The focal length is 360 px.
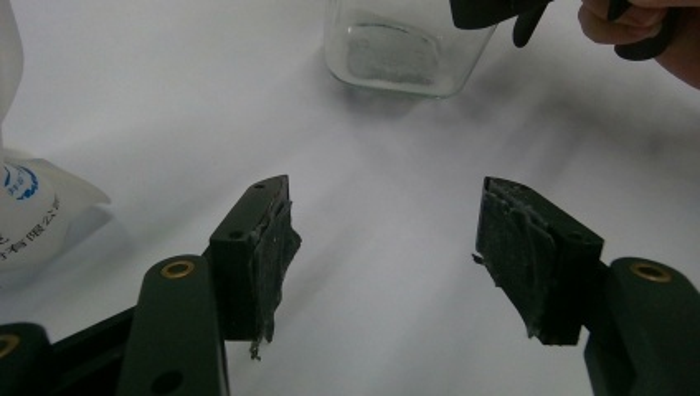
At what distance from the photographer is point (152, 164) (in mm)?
154

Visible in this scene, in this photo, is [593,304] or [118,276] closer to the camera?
[593,304]

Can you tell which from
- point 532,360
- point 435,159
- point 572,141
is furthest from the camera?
point 572,141

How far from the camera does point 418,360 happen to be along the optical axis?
0.462ft

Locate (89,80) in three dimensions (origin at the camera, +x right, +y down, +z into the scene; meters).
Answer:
(-0.122, -0.055, 0.167)

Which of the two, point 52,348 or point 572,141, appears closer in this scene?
point 52,348

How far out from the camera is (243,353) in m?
0.128

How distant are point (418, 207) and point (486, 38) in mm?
157

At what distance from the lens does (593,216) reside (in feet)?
0.653

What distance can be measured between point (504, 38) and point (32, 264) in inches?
11.74

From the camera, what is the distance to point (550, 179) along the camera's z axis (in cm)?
20.5

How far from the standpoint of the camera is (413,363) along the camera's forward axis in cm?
14.0

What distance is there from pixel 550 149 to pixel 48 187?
243 mm

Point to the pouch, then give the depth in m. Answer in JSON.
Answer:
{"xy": [25, 212], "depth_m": 0.106}

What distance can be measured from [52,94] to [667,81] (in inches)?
16.20

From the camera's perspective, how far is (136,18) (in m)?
0.191

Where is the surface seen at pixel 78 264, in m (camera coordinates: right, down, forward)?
(-0.099, 0.024, 0.129)

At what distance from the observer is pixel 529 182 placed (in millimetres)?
200
